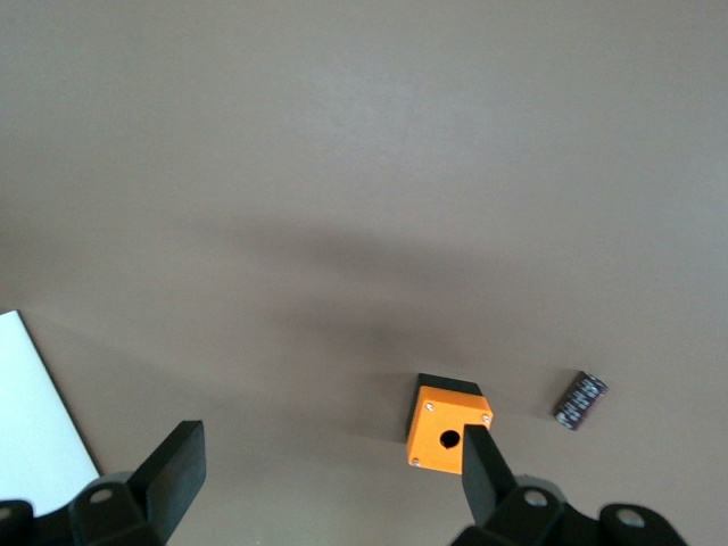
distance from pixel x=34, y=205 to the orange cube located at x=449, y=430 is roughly 20 in
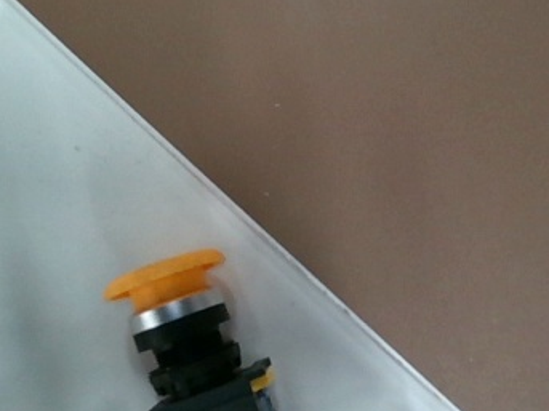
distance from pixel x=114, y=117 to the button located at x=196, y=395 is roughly 4 in
